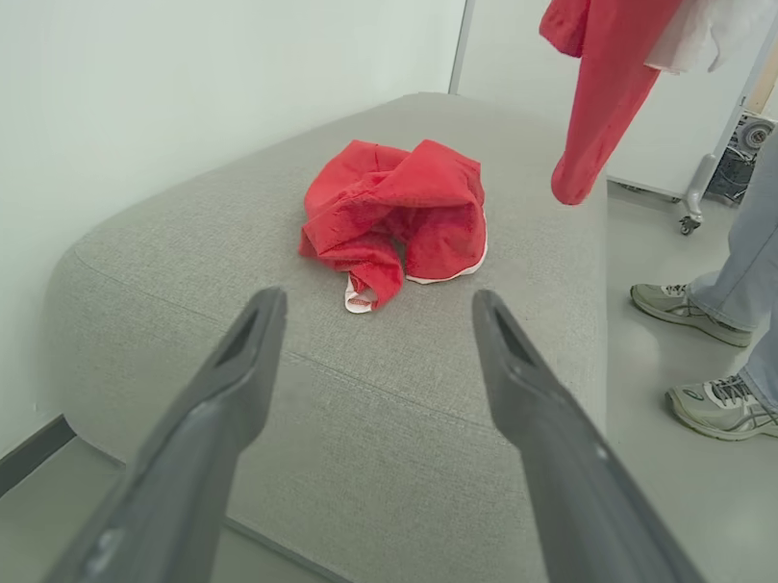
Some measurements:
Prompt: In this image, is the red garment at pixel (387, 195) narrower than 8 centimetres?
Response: no

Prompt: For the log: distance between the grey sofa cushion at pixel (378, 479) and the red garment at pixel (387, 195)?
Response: 23.0 centimetres

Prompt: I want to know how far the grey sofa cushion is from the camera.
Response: 37.4 centimetres

